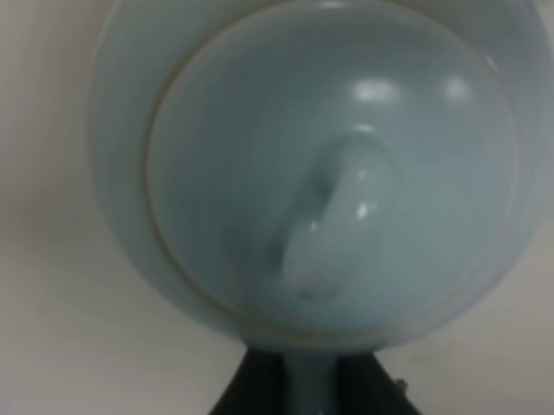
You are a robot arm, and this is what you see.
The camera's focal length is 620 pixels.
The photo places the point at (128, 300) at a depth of 25.0 centimetres.
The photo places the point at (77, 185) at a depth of 25.3 centimetres.
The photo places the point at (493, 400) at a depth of 22.0 centimetres.
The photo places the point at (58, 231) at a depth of 25.9 centimetres.
